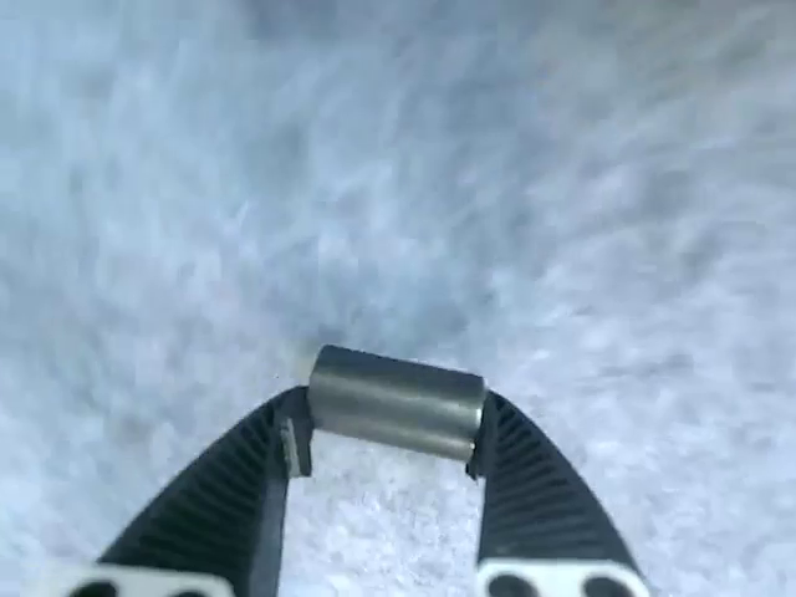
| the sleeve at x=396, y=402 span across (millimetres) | 18 |
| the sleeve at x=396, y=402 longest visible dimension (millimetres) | 36 |
